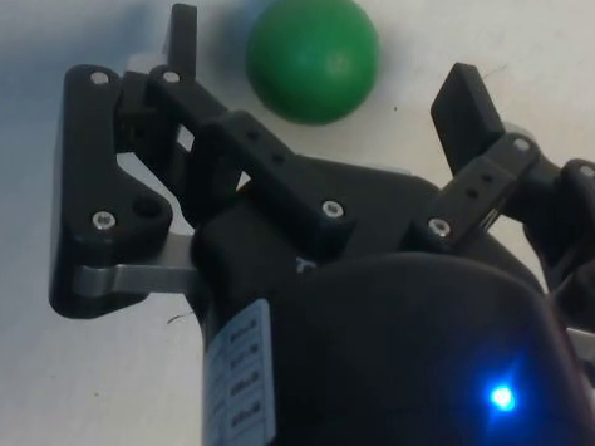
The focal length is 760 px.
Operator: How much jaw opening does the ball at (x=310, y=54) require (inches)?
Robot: approx. 1.7 inches
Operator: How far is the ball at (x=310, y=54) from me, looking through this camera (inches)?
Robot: approx. 9.1 inches
